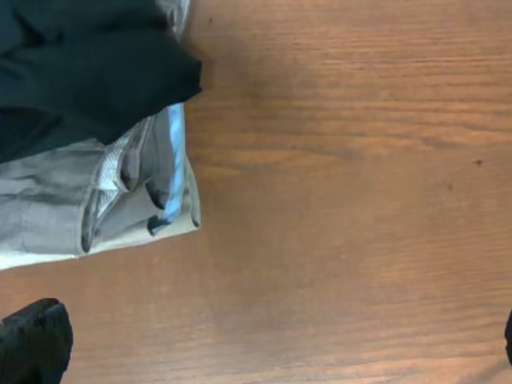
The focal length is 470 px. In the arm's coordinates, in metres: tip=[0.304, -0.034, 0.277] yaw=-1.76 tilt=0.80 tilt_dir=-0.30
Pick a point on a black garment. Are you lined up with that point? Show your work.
Black garment: pixel (6, 55)
Going straight down, the gripper lands at: (247, 321)
Offset right in the image ≈ -0.146 m
Offset up in the image ≈ 0.138 m
Image right, in the arm's axes = (cos(yaw), sin(yaw)) = (cos(-1.76), sin(-1.76)) = (-0.188, -0.982)
Image up, in the arm's axes = (-sin(yaw), cos(yaw)) = (0.982, -0.188)
Move = offset right · image right + offset up · image up = -0.146 · (-0.188, -0.982) + 0.138 · (0.982, -0.188) = (0.163, 0.117) m
Goal = tip + move = (0.304, -0.034) + (0.163, 0.117) = (0.467, 0.083) m
Distance to move = √(0.163² + 0.117²) = 0.201 m
Lined up (within 0.02 m)? 0.201 ≥ 0.02, so no
